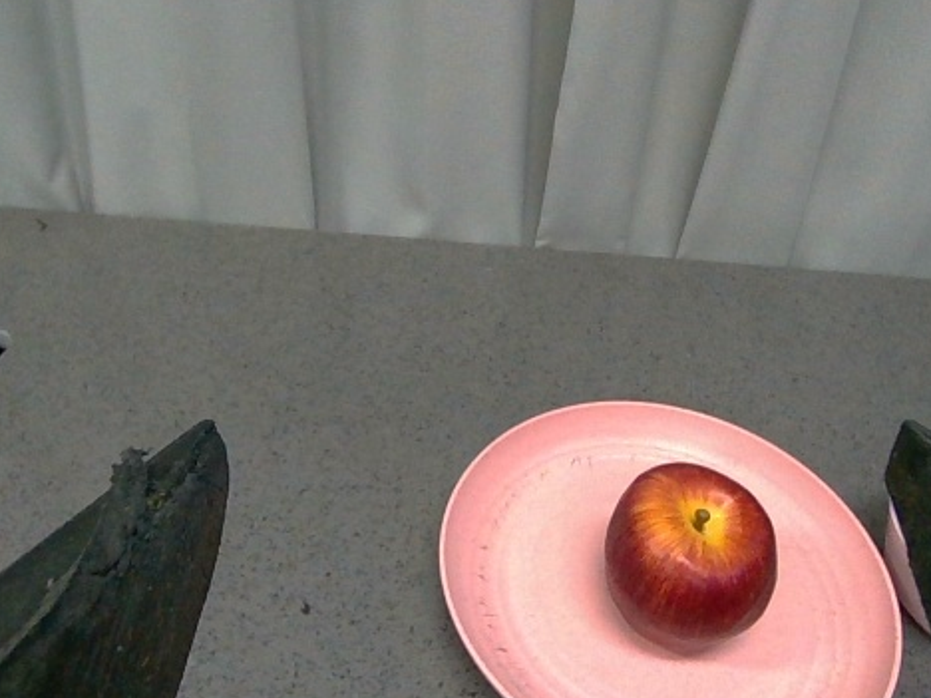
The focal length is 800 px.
Where is the apple near 691,555 left-right relative to the gripper fingers, and how far?
A) right: 84 mm
B) left: 84 mm

A) right: 84 mm

Along the gripper's axis, how far is the apple near 691,555 ahead of the jaws?
A) 114 mm
B) 164 mm

B) 164 mm

up or down in the cam view to aim at the apple near 691,555
A) up
B) down

B) down

